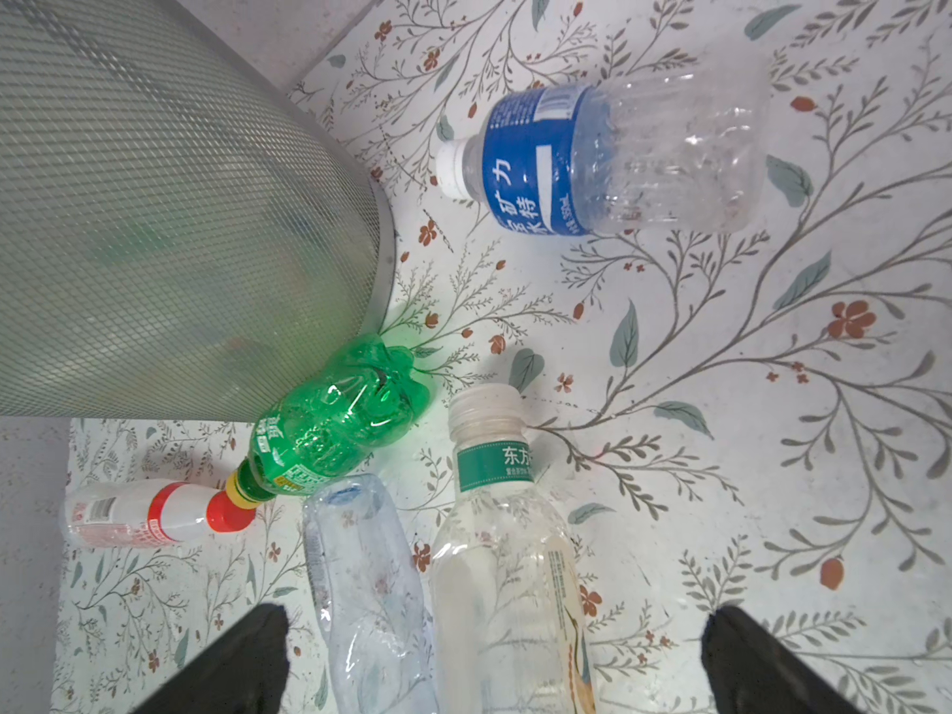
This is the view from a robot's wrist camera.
To have a horizontal scan of the image reach the red cap at (227, 518) before the white-capped bottle at (514, 673), should it begin at the left or right edge?
left
If a function returns true when its first argument is farther from the camera, does `check(the white-capped bottle at (514, 673), the red cap at (227, 518))` return true?
no
Which has fewer pixel columns between it and the image's right edge: the green bottle at (349, 412) or the blue-labelled bottle at (553, 148)?
the blue-labelled bottle
Between the claim that the green bottle at (349, 412) is further left than the blue-labelled bottle at (553, 148) and the claim that the blue-labelled bottle at (553, 148) is further left than the green bottle at (349, 412), which is correct, the second claim or the first claim?
the first claim
Stretching a string straight from the camera to each, which of the blue-labelled bottle at (553, 148) or the red cap at (227, 518) needs more string?
the red cap
Is the red cap at (227, 518) lost if only the right half of the frame is kept?
yes
